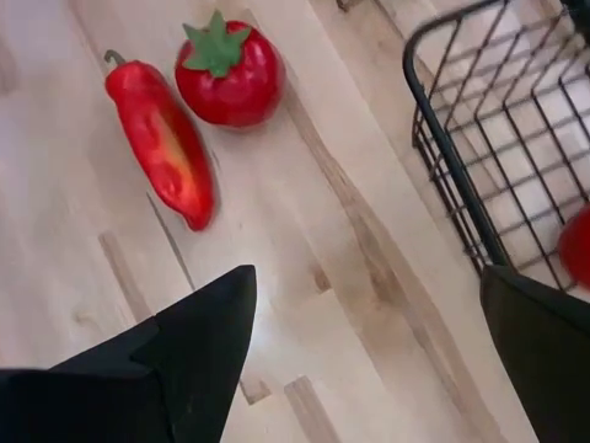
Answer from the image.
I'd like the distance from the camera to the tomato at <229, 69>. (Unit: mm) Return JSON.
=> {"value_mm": 238}
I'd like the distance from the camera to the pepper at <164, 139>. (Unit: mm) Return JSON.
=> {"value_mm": 262}
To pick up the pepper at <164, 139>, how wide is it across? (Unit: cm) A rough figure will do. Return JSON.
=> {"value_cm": 4}
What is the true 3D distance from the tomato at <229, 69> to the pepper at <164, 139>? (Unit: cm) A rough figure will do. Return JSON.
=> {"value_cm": 7}
